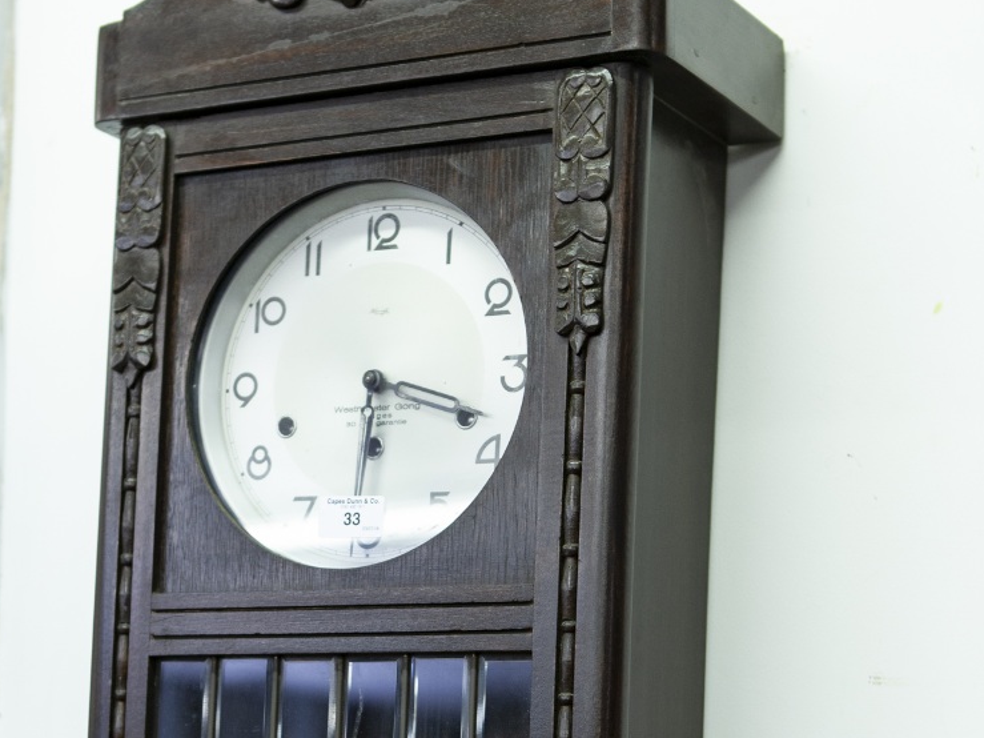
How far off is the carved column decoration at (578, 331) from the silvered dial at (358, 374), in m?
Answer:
0.131 m
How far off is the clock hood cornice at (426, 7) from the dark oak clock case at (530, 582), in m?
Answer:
0.283 m
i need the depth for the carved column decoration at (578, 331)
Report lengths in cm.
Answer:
142.0 cm
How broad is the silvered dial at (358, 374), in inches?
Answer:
7.5 in
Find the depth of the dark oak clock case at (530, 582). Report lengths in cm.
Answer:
142.4 cm
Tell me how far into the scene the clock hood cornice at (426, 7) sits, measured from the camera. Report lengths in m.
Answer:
1.467 m
